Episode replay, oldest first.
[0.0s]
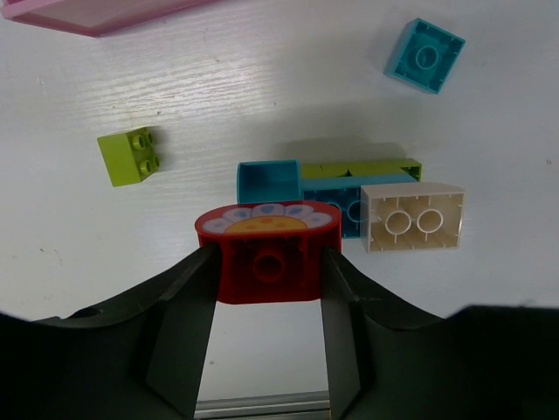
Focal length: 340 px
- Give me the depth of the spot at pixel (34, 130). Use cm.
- 23.6 cm
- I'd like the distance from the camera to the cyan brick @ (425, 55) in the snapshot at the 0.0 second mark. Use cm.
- 19.9 cm
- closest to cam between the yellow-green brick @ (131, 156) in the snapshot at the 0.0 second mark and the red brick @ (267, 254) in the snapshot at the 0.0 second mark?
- the red brick
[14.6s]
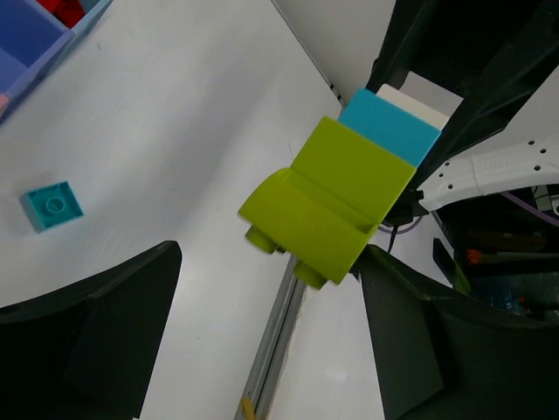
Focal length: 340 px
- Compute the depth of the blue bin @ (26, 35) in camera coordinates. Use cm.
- 26.2 cm
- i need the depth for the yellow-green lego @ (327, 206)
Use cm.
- 9.0 cm
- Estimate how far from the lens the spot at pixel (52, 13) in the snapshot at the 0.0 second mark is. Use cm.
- 15.6 cm
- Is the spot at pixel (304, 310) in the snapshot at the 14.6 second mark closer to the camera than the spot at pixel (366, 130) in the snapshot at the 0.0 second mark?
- no
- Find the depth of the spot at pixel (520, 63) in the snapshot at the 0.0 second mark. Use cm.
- 21.6 cm
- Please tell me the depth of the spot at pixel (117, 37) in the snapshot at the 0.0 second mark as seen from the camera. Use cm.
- 21.4 cm
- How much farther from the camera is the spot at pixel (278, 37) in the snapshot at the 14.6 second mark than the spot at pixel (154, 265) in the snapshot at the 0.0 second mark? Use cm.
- 32.5 cm
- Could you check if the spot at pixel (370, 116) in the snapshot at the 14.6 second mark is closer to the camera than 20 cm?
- yes
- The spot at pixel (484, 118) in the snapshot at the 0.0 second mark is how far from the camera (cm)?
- 22.9 cm
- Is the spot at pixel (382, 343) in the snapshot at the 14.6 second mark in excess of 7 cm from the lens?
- yes
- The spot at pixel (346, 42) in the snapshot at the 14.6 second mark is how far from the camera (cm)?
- 67.8 cm
